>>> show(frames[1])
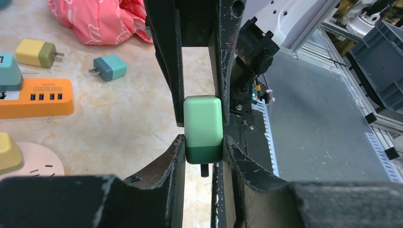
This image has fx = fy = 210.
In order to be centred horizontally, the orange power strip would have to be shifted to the right.
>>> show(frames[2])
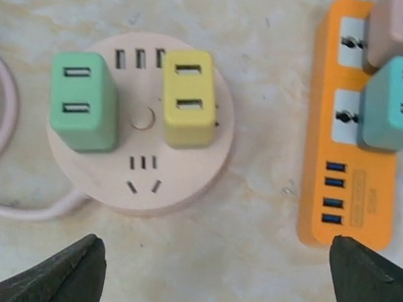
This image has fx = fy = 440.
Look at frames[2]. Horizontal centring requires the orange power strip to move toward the left.
